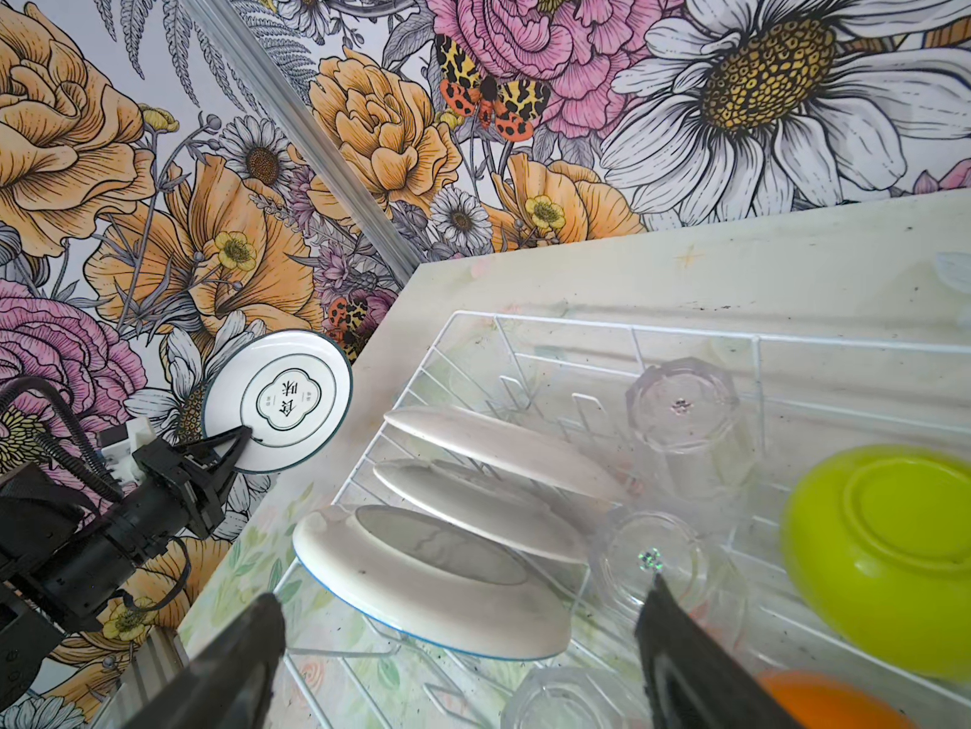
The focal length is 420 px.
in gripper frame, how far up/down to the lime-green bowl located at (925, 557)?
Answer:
Down 69 mm
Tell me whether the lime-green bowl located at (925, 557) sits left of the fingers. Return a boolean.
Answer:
False
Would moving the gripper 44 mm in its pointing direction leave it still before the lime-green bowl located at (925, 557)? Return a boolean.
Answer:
True
